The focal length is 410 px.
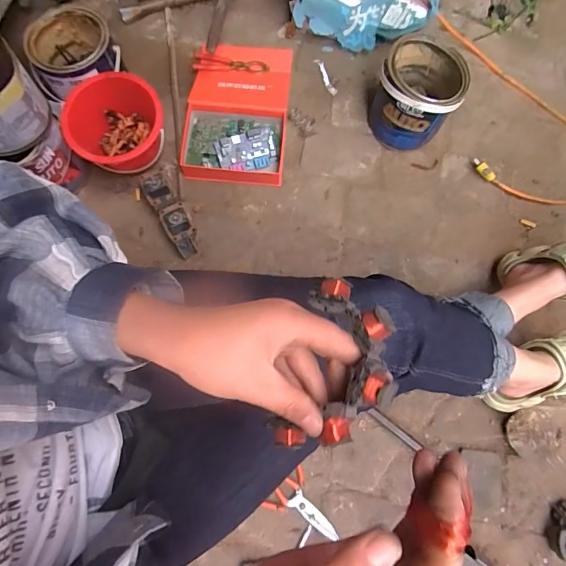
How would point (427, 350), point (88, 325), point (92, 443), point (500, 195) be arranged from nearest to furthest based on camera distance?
point (88, 325), point (92, 443), point (427, 350), point (500, 195)

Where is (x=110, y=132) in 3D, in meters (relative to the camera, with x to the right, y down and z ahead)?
(-0.362, -0.317, 0.867)

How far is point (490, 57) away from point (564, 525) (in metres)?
0.938

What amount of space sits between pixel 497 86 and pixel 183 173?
0.713 meters

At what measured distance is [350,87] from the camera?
93.3cm

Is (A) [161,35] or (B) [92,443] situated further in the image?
(A) [161,35]

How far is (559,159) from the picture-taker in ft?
2.834

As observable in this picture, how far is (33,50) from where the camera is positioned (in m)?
0.832

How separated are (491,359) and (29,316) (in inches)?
21.64

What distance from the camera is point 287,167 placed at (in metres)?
0.887

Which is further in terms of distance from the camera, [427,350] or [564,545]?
[564,545]

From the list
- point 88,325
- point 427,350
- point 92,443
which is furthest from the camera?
point 427,350

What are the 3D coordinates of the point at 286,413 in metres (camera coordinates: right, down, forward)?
(0.002, 0.083, 0.265)

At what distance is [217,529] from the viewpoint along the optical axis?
44.1 cm

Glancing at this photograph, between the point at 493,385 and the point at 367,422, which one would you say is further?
the point at 367,422

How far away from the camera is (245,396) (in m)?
0.261

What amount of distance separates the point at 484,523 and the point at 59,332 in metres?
0.760

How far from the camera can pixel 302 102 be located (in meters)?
0.916

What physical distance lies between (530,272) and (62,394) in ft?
2.408

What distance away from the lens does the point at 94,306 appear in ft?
0.895

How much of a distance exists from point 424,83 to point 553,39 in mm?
346

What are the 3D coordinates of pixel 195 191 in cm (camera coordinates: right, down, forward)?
(-18.8, -19.7, 88.7)

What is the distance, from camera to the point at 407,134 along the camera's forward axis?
0.830 meters
